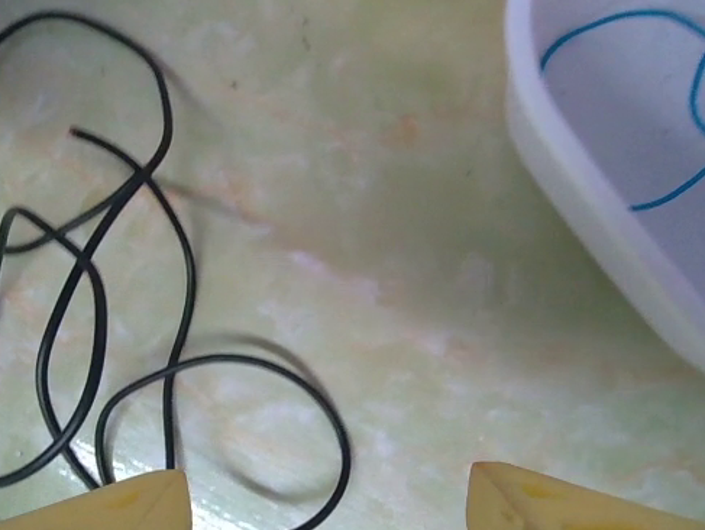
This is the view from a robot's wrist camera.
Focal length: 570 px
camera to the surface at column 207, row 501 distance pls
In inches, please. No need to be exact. 8 inches.
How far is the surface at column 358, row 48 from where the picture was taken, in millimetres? 204 millimetres.
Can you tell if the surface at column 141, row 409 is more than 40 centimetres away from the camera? No.
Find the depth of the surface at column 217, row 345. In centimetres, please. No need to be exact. 20 centimetres.
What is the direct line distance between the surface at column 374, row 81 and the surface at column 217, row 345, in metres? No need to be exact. 0.11 metres.
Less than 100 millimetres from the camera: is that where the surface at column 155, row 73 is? No.
